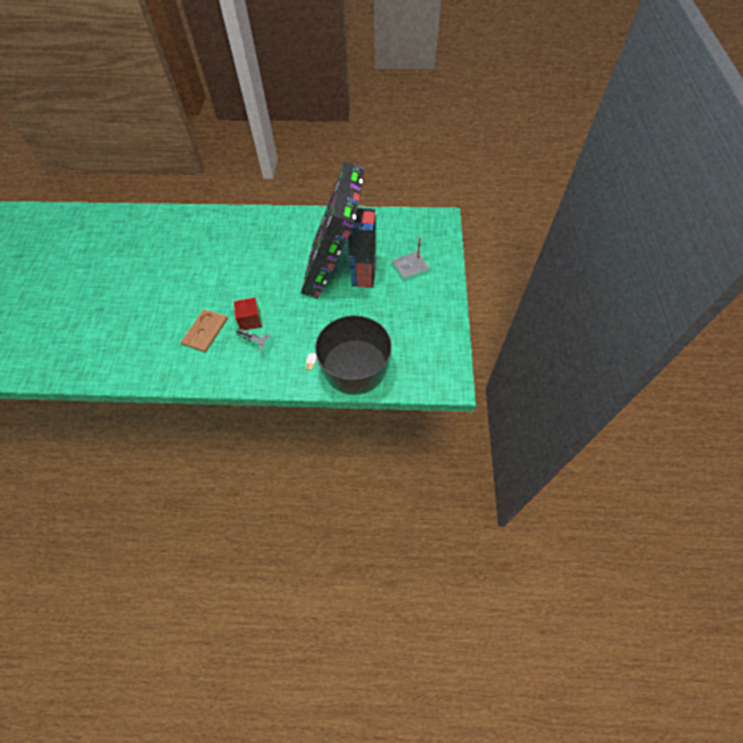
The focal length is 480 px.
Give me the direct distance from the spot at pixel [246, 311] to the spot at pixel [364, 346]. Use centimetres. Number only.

24.5

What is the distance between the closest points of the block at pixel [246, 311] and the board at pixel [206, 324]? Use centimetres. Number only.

2.2

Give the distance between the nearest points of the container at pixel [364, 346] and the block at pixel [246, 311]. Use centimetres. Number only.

14.6

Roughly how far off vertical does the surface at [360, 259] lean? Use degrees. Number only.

0

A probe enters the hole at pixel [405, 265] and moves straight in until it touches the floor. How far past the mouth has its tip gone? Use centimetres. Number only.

1.3

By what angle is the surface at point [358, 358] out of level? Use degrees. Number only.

0

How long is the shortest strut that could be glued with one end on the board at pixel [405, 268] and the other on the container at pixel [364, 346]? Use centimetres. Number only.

16.8

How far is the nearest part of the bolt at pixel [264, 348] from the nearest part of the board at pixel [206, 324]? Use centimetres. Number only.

4.5

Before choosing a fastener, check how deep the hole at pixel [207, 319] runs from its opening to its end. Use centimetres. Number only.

0.5

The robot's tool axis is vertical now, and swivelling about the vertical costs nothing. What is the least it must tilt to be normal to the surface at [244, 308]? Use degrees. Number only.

1

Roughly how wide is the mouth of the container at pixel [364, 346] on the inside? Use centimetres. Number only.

13.6

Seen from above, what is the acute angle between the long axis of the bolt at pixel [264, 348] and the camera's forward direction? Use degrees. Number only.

62

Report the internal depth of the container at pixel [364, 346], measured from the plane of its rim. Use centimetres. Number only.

7.2

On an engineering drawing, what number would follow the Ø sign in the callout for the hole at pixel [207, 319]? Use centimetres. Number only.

2.8

